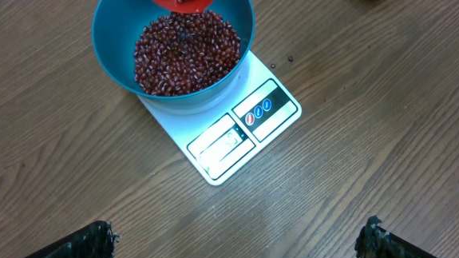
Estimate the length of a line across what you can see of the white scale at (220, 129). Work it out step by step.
Actual size ≈ 15.3 cm
Edges: (176, 143), (267, 67)
Size in the image = √((267 - 176)² + (143 - 67)²) = 119 px
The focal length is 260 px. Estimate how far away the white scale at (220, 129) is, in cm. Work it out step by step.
Depth = focal length × actual size / size in the image = 260 × 15.3 / 119 = 33.4 cm
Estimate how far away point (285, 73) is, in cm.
36.4
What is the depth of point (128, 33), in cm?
31.3
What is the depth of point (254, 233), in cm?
31.7
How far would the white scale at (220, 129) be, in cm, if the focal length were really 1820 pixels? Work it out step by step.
Depth = focal length × actual size / size in the image = 1820 × 15.3 / 119 = 234.0 cm
